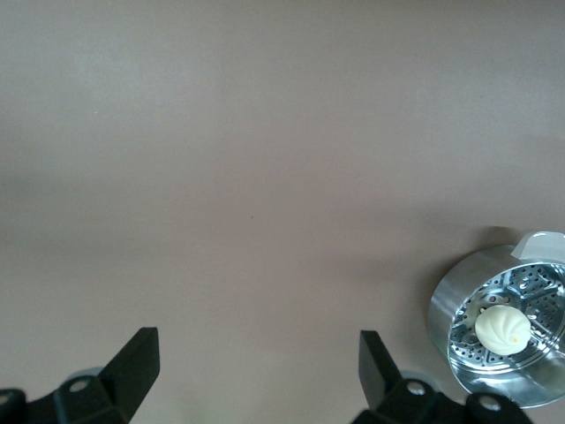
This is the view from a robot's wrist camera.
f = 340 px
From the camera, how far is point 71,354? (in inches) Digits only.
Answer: 23.5
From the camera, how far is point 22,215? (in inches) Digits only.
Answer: 21.1
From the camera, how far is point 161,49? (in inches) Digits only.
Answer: 18.8
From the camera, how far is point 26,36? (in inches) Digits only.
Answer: 18.7
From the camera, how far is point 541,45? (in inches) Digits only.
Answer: 18.5
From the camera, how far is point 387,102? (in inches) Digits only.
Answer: 19.3
